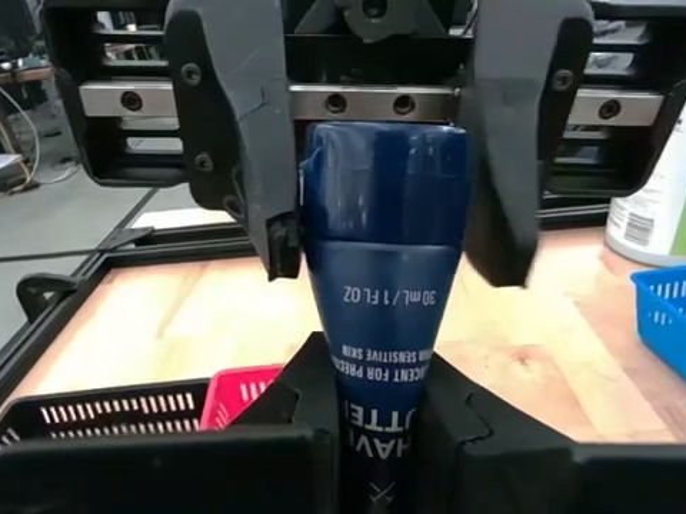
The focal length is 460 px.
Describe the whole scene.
A dark blue tube with white upside-down printing is held up close to the camera among black and grey gripper parts. Behind it is a light wooden tabletop with black, pinkish-red and blue plastic baskets and part of a white container. A grey floor and some cables are visible at the left.
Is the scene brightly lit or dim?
The scene is brightly lit, with light reflecting off the tabletop.
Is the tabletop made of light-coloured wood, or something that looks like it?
Yes, it looks like light wood.
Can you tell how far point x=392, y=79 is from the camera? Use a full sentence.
Point x=392, y=79 is at a depth of 13.8 centimetres.
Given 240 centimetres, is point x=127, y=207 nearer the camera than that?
no
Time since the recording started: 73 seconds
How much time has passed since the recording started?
73 seconds have passed since the recording started.
